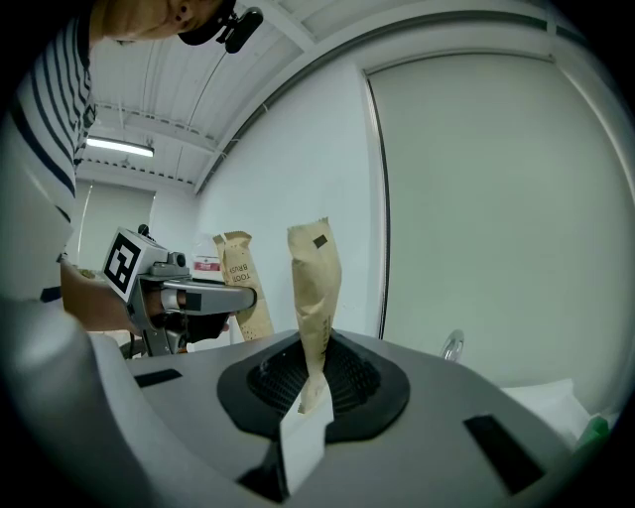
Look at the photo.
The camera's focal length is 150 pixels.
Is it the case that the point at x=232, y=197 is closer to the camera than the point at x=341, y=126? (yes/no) No
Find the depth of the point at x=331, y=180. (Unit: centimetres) Approx. 55.5 cm
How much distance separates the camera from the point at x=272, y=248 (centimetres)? Approx. 75.0 cm
